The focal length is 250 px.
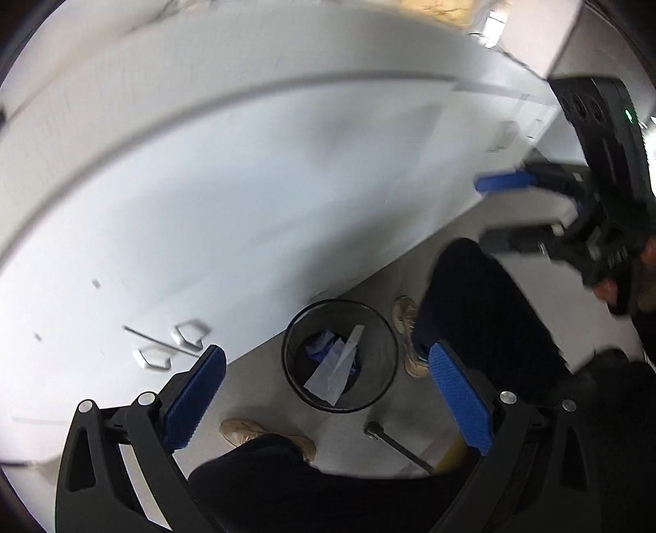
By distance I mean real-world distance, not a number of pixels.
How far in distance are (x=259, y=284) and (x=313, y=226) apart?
0.368 feet

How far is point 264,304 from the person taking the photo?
408mm

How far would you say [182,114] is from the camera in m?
0.084

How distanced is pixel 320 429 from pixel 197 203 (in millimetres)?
749

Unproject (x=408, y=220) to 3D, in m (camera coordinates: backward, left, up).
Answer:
(-0.508, -0.173, 0.110)

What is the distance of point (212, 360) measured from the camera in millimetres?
97

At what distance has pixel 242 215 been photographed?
18.9 centimetres

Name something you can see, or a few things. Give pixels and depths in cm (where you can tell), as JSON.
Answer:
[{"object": "floor", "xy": [262, 381], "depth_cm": 71.7}, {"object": "black mesh wastebasket", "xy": [379, 388]}]

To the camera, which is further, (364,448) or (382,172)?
(364,448)

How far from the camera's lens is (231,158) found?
5.22 inches

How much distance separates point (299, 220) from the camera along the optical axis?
25.7 cm

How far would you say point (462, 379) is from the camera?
0.247 feet

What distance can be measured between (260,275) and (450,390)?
26.8cm

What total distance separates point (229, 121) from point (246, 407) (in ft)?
2.567

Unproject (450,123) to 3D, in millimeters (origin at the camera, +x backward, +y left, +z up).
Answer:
(-258, -162, 193)

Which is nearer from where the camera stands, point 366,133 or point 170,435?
point 170,435

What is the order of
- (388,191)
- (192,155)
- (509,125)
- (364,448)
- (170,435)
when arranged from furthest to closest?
(364,448) > (509,125) > (388,191) > (192,155) > (170,435)

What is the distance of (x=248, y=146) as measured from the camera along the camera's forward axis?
0.133 metres
